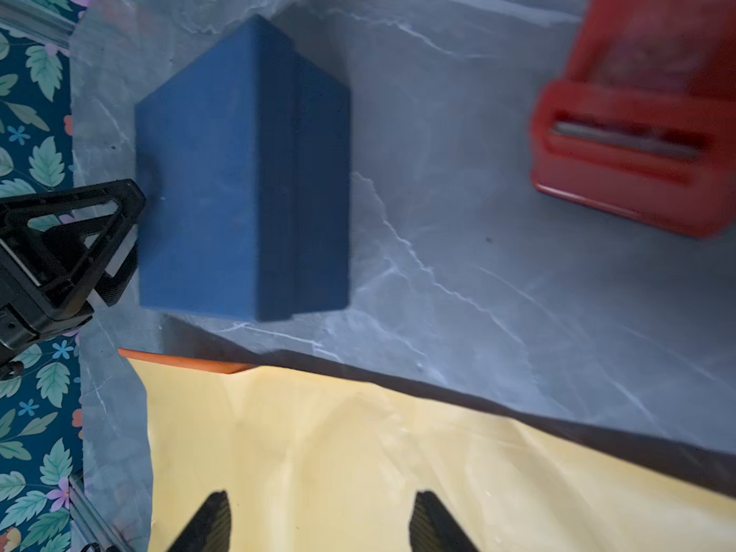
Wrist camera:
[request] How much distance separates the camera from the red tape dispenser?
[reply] about 7.9 cm
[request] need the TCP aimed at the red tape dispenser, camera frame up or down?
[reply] up
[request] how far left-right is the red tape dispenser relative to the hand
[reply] right by 7.9 cm
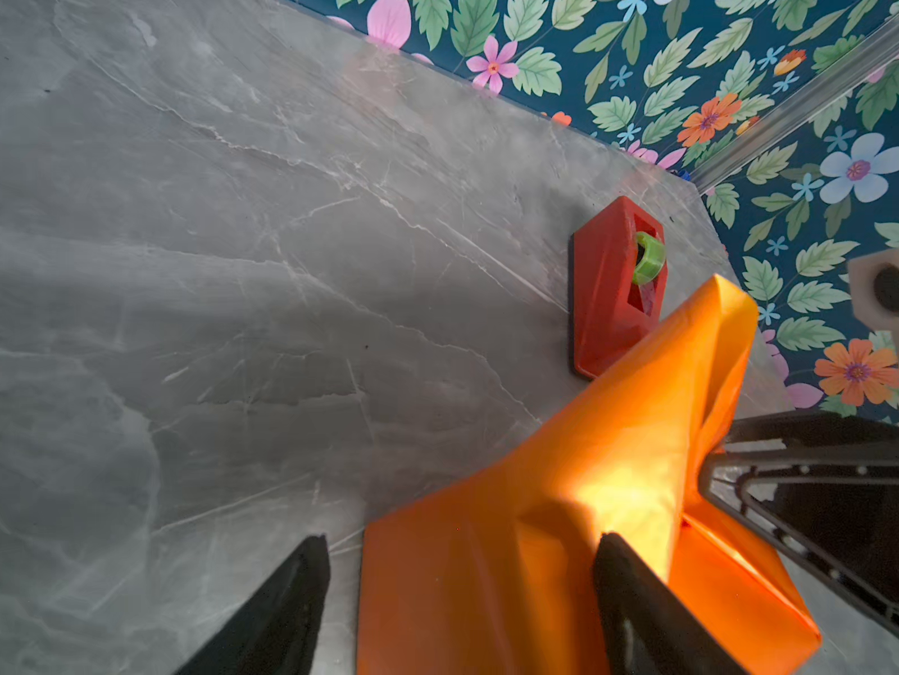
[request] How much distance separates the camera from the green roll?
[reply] about 32.0 cm
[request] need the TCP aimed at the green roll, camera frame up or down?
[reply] up
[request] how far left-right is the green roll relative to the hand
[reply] right by 16.2 cm
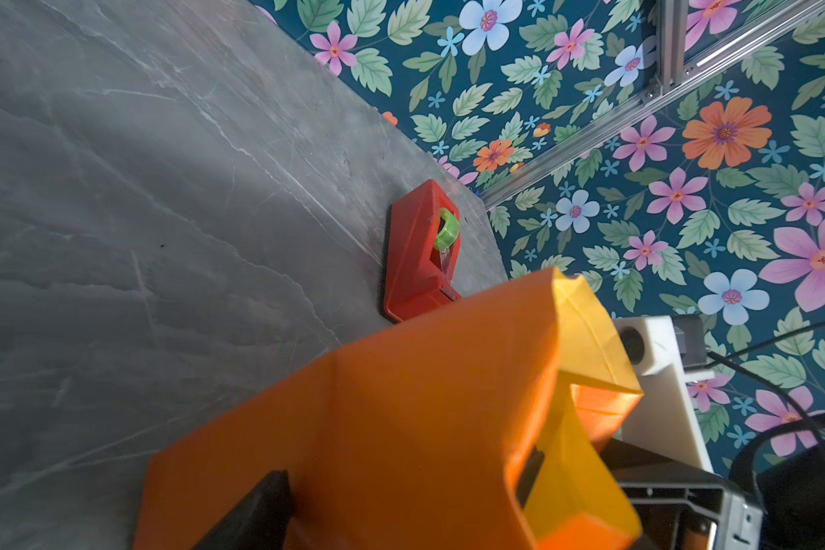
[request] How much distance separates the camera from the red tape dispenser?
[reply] about 35.6 cm
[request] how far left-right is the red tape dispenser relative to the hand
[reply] left by 0.2 cm
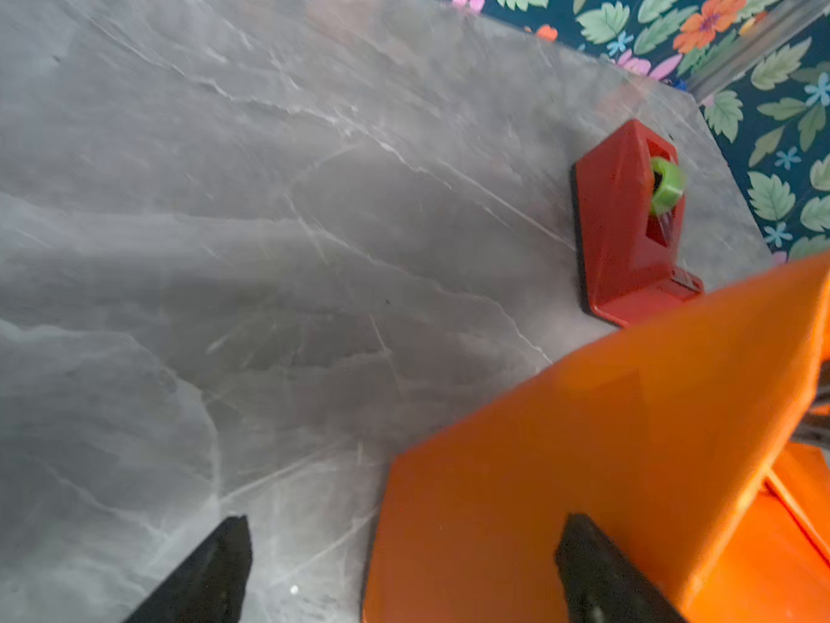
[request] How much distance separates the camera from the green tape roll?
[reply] about 32.1 cm
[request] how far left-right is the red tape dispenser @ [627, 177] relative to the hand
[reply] right by 18.3 cm
